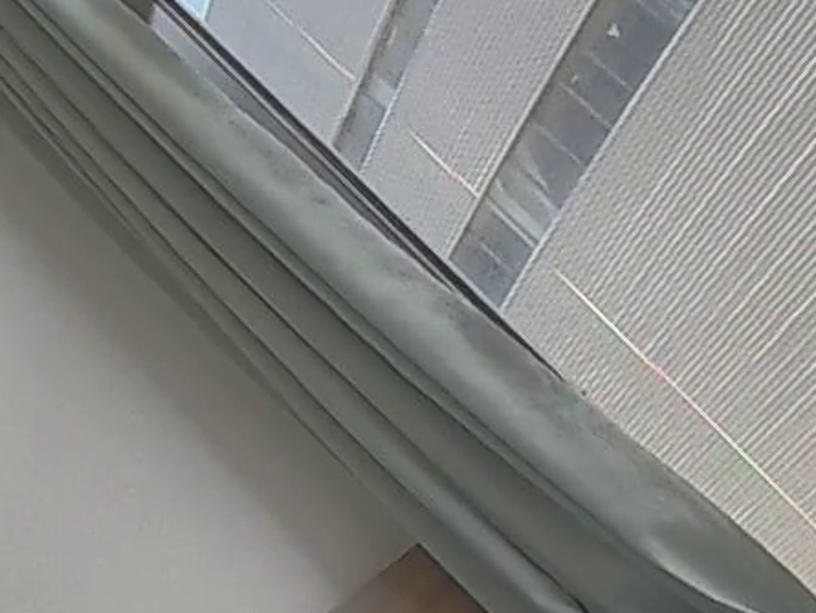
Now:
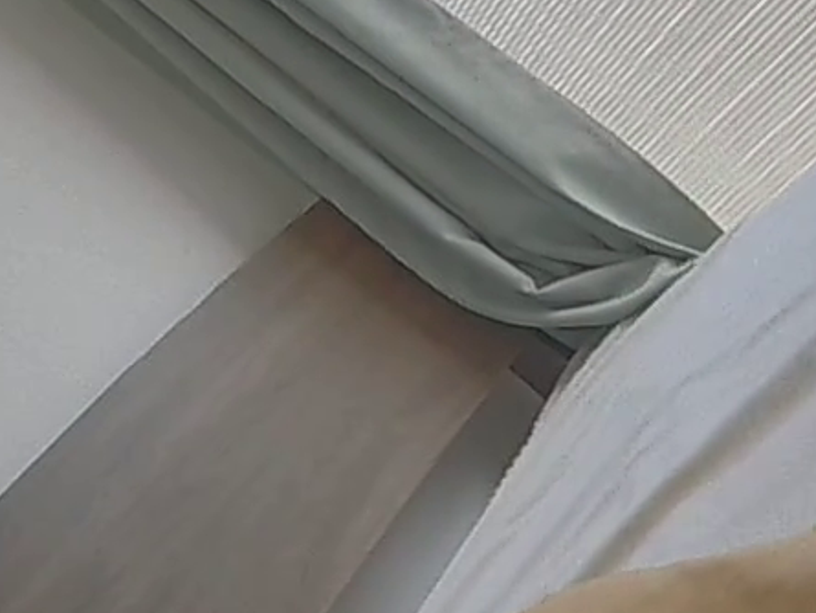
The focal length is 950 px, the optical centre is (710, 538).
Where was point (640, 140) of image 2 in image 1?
[740, 488]
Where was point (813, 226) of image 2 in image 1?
out of view
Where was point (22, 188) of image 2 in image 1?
[126, 508]
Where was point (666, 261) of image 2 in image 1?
out of view
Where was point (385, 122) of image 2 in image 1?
[485, 478]
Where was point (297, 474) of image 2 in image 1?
out of view
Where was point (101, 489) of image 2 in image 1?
out of view
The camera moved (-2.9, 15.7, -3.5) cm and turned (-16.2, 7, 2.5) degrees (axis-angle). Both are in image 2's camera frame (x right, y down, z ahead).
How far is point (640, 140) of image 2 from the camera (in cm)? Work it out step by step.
Same point in image 1: (740, 488)
Lens distortion: too large to triangulate
Depth ~ 131.1 cm
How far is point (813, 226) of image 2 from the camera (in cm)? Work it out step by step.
Same point in image 1: out of view, so can't triangulate
Depth ~ 89.9 cm
